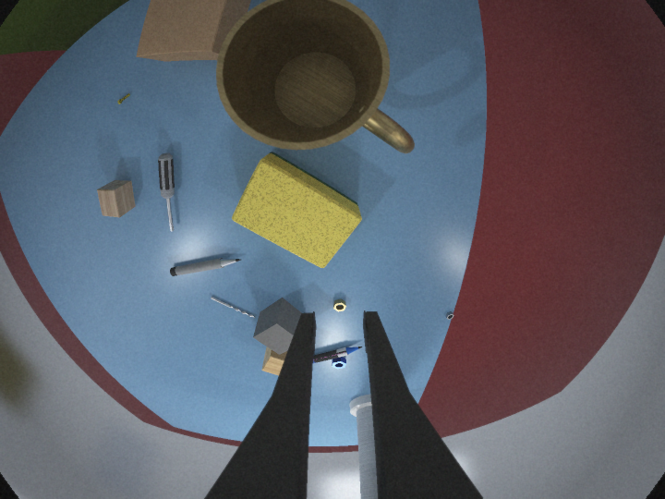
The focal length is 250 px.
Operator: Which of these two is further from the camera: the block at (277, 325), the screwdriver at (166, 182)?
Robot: block
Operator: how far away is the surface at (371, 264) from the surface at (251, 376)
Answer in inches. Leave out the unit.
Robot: 11.8
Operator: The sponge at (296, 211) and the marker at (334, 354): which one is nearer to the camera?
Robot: sponge
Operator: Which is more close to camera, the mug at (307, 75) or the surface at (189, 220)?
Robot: mug at (307, 75)
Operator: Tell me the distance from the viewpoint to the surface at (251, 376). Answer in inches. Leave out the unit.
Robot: 14.9
